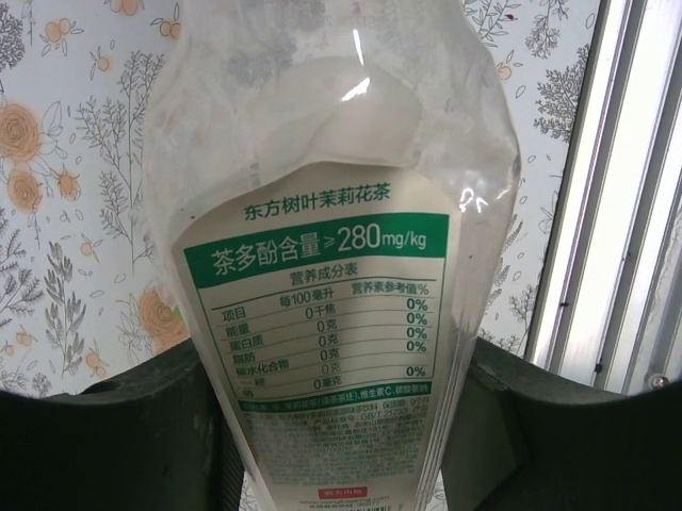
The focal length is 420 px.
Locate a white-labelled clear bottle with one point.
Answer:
(330,266)

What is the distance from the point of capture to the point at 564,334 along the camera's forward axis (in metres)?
0.268

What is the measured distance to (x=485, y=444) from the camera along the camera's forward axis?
0.270 ft

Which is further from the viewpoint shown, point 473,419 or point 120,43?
point 120,43

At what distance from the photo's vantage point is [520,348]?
0.898 feet

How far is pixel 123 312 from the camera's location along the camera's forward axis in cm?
31.6

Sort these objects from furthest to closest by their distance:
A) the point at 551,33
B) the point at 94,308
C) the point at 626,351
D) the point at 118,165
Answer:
the point at 94,308, the point at 118,165, the point at 626,351, the point at 551,33

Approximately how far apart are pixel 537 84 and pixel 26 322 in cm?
40.9

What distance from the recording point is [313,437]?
0.308 feet

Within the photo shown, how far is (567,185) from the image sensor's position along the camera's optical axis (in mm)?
252

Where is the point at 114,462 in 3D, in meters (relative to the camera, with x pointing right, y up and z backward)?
(-0.031, -0.028, -0.057)

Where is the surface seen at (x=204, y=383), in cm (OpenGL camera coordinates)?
(-2.9, -2.7, -9.0)

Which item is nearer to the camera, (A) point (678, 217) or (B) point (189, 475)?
(B) point (189, 475)

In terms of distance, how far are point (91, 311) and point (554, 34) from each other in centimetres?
36.8

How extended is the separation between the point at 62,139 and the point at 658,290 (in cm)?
41.2

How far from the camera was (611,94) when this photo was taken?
239mm

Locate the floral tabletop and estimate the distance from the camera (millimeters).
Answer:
(64, 213), 309 millimeters

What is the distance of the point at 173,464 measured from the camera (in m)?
0.075
